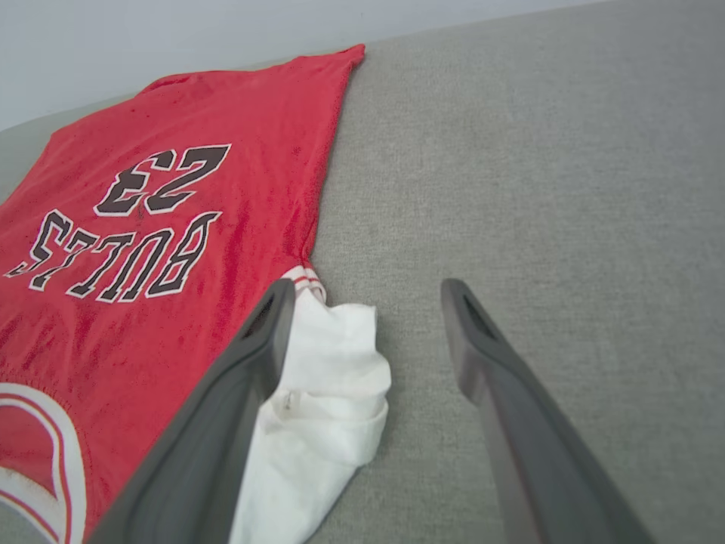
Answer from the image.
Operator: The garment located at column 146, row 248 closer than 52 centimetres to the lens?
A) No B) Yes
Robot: B
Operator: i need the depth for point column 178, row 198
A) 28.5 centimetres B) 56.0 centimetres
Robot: A
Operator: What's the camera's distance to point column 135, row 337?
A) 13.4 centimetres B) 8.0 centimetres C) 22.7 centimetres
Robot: C
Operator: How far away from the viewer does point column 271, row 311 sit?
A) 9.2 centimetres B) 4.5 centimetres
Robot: A
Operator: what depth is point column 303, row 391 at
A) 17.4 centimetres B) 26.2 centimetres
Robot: A
